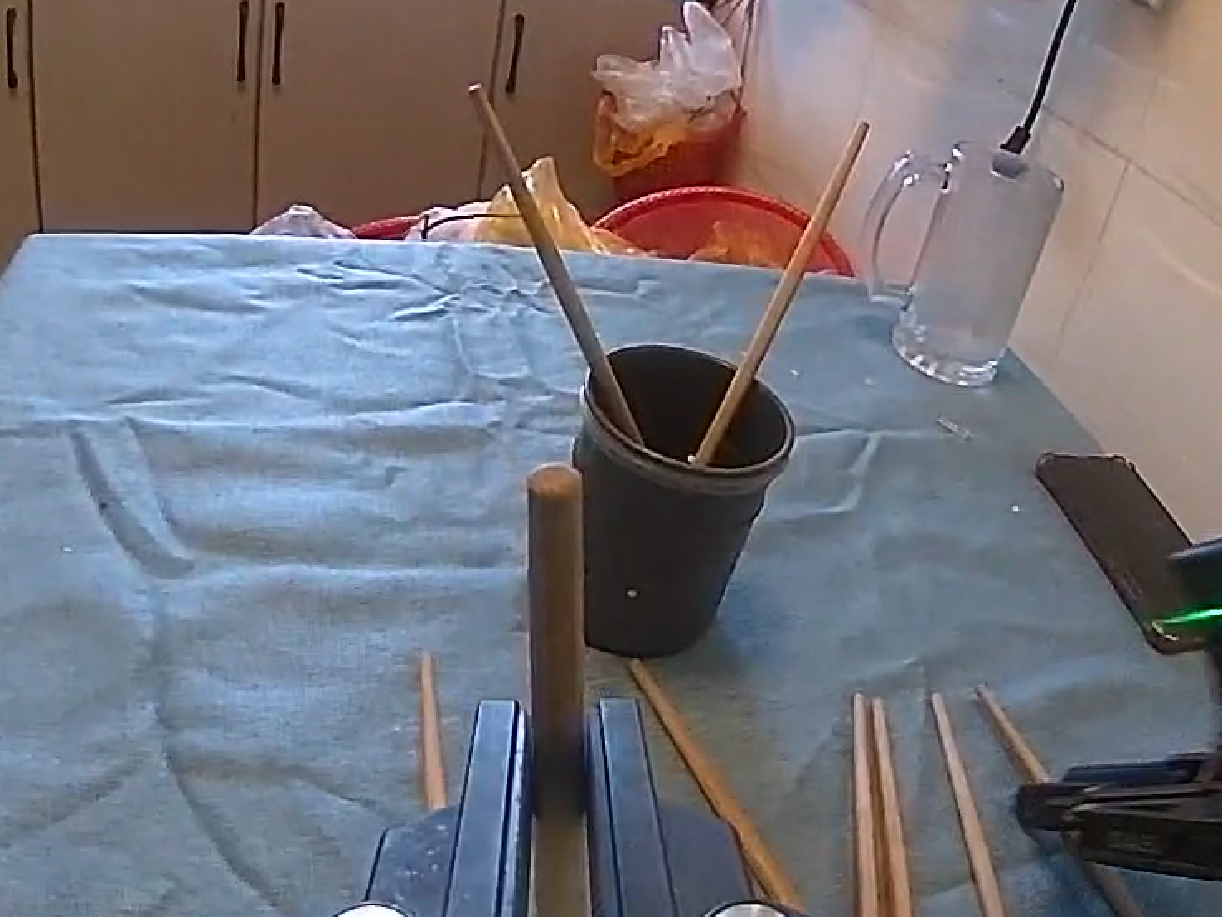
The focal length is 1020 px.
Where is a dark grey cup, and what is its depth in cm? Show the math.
Pixel: (677, 524)
Opposite edges: (574, 464), (745, 544)
Size in pixels = sqrt((745 - 574)^2 + (544 - 464)^2) = 189 px
Actual size: about 7.1 cm
Distance from the camera = focal length * actual size / size in pixels = 1020 * 7.1 / 189 = 38.3 cm
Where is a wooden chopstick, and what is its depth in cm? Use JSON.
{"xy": [556, 624], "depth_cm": 11.4}
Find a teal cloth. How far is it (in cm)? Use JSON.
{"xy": [237, 524], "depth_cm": 43.2}
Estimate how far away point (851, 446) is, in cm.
56.8
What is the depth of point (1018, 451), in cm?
60.0
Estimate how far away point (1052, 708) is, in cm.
42.2
